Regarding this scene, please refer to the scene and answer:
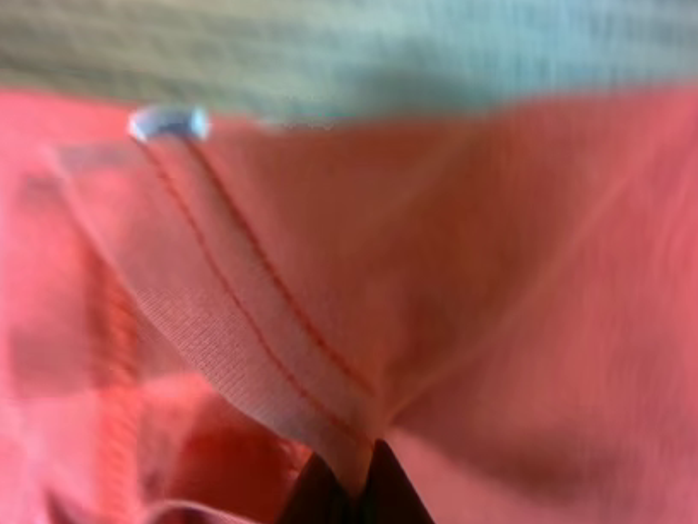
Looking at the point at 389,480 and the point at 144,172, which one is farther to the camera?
the point at 144,172

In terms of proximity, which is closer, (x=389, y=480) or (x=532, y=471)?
(x=389, y=480)

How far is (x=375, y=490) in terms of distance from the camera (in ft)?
0.235

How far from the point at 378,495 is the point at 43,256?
0.295ft

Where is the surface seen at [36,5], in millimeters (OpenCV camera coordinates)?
(-67, -55, 119)

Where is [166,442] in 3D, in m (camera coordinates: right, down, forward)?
(-0.040, 0.039, 0.120)

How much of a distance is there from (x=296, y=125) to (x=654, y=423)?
0.096 metres

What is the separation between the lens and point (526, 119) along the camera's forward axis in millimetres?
110

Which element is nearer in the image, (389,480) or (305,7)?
(389,480)

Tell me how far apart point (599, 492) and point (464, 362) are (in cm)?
4.1

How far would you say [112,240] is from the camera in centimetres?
11.6

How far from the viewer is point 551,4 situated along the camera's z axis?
0.106 m

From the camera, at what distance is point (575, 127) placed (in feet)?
0.356

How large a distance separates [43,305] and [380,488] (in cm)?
8.8

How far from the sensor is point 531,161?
0.110 meters

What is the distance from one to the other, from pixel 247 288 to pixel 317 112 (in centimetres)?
3.9

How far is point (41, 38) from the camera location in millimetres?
120

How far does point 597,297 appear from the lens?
0.111 m

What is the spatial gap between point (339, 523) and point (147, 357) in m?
0.067

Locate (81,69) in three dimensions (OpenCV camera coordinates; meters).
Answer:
(-0.058, -0.042, 0.120)

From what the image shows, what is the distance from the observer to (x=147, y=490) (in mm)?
121
